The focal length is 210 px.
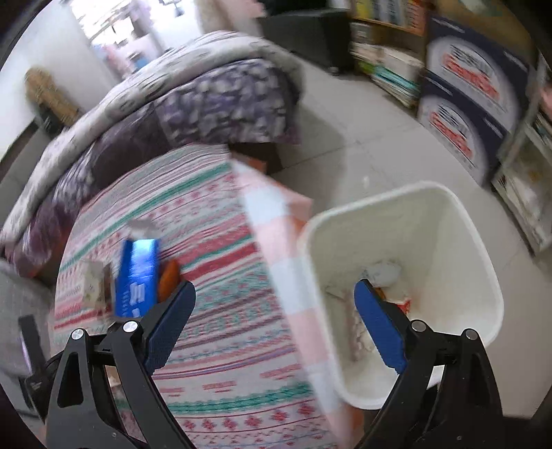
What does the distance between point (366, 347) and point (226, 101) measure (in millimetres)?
570

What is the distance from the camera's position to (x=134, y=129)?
0.387m

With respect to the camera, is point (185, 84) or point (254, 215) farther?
point (185, 84)

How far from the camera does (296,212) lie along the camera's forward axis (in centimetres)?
26.7

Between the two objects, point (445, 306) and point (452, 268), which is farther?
point (445, 306)

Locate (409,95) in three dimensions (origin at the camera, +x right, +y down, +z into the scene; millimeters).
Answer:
(510, -498, 578)

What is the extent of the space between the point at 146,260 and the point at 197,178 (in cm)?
15.3

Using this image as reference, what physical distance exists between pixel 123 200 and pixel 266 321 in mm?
377

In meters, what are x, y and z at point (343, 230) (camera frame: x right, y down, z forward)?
(0.084, 0.005, 0.256)

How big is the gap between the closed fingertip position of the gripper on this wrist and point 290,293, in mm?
86

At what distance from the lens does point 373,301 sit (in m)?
0.086

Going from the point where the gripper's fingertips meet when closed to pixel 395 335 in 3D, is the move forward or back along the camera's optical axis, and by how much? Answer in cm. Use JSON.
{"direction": "back", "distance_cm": 6.6}

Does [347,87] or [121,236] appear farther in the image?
[347,87]

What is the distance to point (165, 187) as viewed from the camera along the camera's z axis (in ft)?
1.121

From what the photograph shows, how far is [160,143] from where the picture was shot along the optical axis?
41.7cm

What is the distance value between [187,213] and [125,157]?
0.309m

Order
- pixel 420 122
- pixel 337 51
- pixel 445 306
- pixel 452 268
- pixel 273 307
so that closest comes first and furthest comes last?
1. pixel 273 307
2. pixel 452 268
3. pixel 445 306
4. pixel 420 122
5. pixel 337 51

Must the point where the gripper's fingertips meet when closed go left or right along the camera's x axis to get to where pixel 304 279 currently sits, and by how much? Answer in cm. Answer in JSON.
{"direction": "right", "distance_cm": 2.8}

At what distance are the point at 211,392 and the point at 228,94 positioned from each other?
0.506 meters

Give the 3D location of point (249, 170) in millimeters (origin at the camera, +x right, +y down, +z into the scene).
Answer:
(-42, -88, 329)

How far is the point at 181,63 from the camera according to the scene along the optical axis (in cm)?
39.4

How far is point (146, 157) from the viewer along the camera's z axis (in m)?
0.423

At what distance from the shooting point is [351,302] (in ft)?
1.230

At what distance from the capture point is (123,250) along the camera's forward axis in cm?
22.9

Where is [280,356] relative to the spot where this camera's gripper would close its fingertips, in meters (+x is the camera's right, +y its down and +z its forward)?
(0.003, 0.090, 0.049)

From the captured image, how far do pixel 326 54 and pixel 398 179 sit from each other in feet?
2.676

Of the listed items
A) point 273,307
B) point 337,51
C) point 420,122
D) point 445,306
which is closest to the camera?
point 273,307
